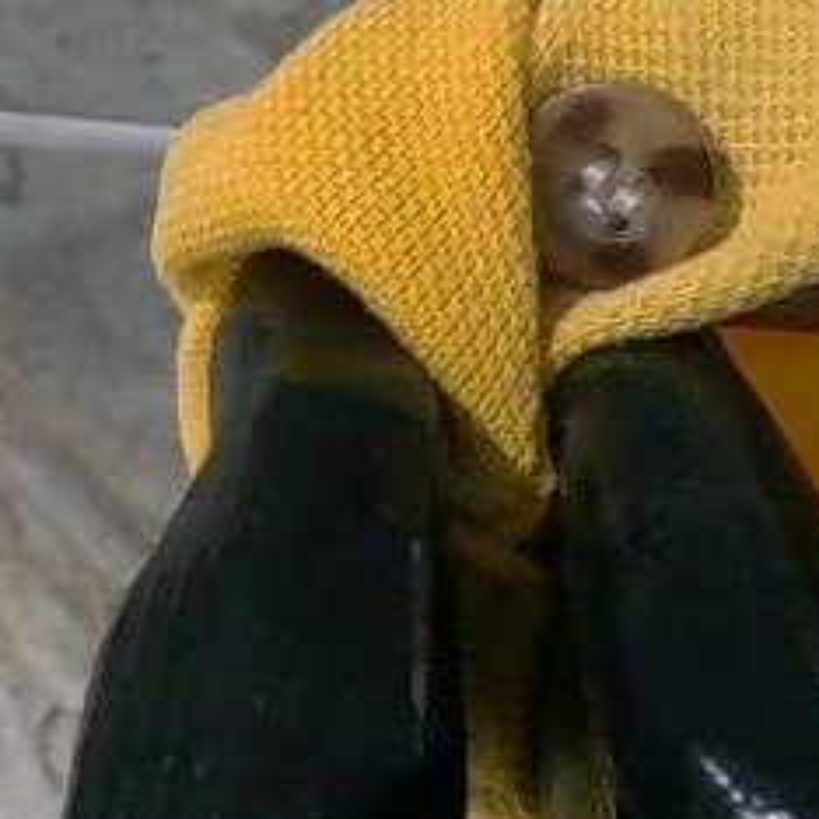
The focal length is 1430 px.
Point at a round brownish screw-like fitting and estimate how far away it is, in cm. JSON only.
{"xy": [631, 187], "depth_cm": 8.0}
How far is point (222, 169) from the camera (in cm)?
8.7
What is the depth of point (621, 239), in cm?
8.0
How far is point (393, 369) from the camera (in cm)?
7.4
